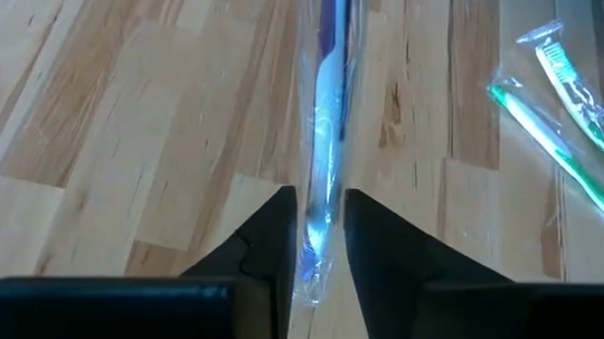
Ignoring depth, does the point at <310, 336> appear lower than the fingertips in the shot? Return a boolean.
True
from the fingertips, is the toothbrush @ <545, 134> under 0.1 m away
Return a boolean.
False
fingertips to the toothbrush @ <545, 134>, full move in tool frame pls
Right: 0.175 m, down: 0.024 m, forward: 0.149 m
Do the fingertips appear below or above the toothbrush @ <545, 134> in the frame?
Below
